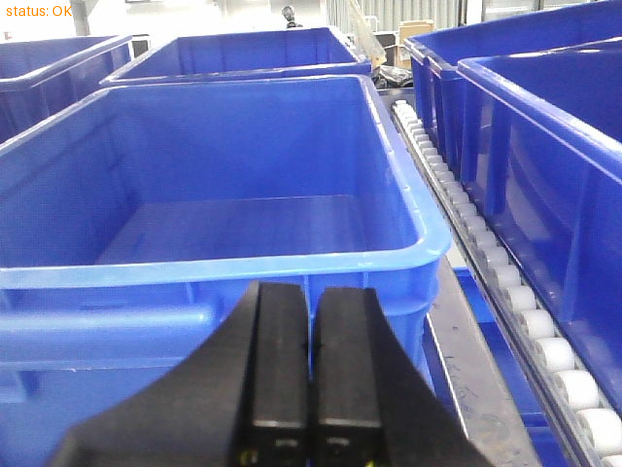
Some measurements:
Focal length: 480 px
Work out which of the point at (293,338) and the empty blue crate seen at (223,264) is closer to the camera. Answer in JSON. {"answer": "point at (293,338)"}
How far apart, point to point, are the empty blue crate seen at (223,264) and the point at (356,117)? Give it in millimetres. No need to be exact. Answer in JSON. {"answer_mm": 405}
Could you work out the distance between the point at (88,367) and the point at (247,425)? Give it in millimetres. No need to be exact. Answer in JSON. {"answer_mm": 171}
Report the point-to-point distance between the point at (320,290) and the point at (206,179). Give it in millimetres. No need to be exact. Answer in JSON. {"answer_mm": 438}
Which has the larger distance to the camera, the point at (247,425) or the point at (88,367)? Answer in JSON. {"answer": "point at (88,367)"}
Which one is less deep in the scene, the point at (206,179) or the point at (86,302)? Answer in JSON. {"answer": "point at (86,302)"}
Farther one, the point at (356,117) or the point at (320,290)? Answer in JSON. {"answer": "point at (356,117)"}
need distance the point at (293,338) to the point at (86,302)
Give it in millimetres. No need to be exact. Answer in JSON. {"answer_mm": 147}
